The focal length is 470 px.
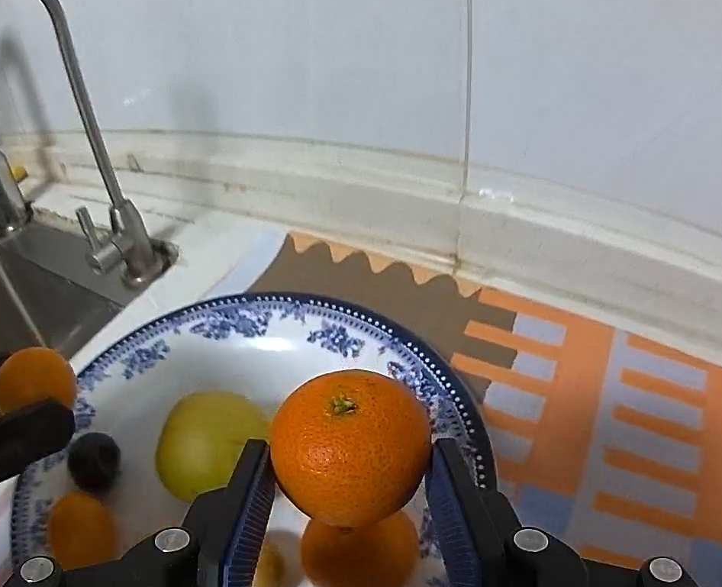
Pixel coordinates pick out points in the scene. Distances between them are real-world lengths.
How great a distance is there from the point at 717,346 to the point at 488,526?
0.237m

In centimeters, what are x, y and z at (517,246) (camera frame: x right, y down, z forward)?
(9.1, -2.8, 26.5)

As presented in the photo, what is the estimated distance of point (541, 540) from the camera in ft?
0.224

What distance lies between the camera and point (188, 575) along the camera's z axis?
6.4 cm

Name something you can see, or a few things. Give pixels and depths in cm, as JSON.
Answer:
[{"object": "tiled wall", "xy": [572, 67], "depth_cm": 19.9}, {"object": "patterned mat", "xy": [649, 411], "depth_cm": 19.4}]

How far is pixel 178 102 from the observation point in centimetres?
34.1

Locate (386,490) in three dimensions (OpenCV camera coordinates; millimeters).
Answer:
(6, 43, 97)

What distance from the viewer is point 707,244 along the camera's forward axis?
8.30 inches

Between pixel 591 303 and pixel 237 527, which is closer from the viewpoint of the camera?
pixel 237 527

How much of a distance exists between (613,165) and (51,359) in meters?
0.272

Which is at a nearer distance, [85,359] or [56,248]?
[85,359]

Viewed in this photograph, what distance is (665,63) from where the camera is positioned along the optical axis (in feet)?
0.565

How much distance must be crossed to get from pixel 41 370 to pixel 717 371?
315mm

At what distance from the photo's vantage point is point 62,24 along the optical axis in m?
0.207

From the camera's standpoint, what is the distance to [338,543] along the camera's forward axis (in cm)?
13.3

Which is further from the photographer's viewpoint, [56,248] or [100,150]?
[56,248]

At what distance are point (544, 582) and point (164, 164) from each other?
0.405 metres

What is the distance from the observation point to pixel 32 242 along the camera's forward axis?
0.404 meters
